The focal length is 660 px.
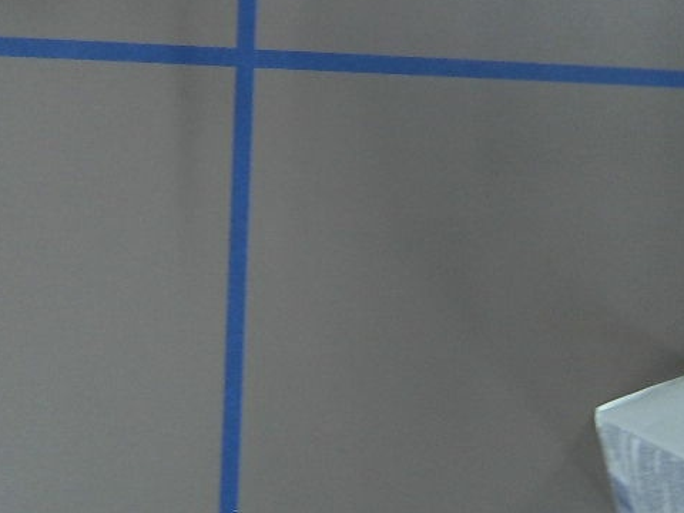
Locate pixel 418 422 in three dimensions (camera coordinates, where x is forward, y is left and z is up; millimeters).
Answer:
(368, -42, -91)

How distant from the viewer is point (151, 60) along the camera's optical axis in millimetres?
340

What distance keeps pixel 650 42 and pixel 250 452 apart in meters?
0.320

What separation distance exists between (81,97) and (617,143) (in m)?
0.294

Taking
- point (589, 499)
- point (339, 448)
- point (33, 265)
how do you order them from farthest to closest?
point (589, 499) → point (339, 448) → point (33, 265)

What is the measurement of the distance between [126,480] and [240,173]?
0.566 ft

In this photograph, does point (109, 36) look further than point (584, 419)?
No

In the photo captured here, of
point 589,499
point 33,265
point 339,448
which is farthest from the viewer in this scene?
point 589,499

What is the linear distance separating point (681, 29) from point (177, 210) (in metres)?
0.302

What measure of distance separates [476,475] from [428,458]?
3.0 cm

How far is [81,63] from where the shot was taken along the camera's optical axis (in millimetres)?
335

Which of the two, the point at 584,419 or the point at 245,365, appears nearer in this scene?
the point at 245,365

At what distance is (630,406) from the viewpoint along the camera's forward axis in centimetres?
37.4

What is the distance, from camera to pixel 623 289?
0.384 meters

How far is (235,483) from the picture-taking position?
1.161 feet

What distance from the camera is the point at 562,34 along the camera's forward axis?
37.3 centimetres

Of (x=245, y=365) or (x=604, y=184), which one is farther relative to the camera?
(x=604, y=184)

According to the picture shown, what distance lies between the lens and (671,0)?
383 mm

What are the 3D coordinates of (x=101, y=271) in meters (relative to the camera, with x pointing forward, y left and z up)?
(0.340, 0.125, -0.008)

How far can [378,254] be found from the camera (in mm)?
362

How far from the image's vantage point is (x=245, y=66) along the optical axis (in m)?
0.347

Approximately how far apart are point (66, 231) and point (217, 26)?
0.133 meters

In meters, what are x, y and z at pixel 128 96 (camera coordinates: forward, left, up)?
(0.339, 0.111, 0.083)
